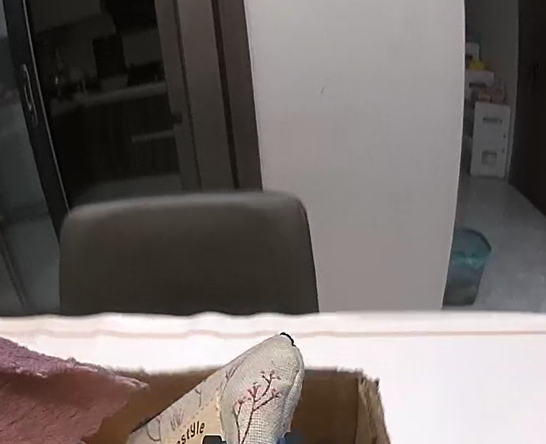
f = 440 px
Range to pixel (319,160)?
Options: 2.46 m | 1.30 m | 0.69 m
1.30 m
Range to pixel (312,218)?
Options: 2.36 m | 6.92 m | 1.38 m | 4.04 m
1.38 m
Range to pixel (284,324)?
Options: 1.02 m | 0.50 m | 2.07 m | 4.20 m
0.50 m
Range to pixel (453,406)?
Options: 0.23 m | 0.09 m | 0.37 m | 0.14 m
0.37 m
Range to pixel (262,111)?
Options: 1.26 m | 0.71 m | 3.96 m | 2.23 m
1.26 m
